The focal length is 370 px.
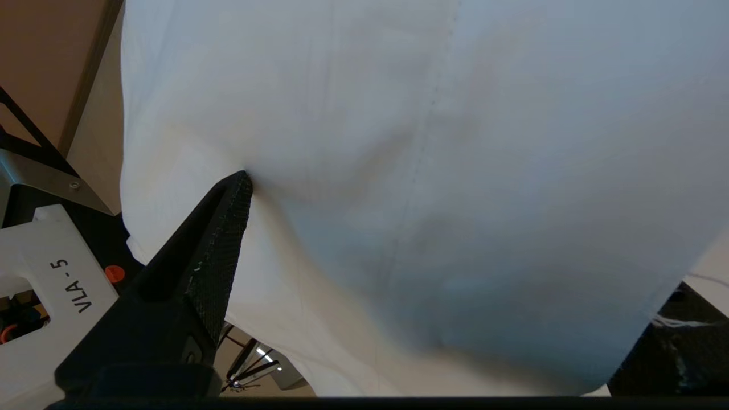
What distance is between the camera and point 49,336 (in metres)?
0.338

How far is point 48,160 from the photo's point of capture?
440 mm

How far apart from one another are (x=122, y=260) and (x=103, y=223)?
54mm

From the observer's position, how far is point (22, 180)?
0.407m

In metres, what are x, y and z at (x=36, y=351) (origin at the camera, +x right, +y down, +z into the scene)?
(-0.292, 0.130, 0.326)

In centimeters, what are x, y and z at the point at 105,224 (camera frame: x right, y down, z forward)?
(-30.5, 2.2, 42.9)

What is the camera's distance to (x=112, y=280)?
396mm

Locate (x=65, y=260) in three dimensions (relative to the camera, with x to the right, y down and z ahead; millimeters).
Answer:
(-314, 57, 382)

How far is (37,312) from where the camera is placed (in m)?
0.416

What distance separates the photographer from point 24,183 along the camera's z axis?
40.7 centimetres

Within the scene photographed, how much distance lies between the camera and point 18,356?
31.7 cm

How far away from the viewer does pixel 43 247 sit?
14.83 inches

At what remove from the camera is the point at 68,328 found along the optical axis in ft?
1.146
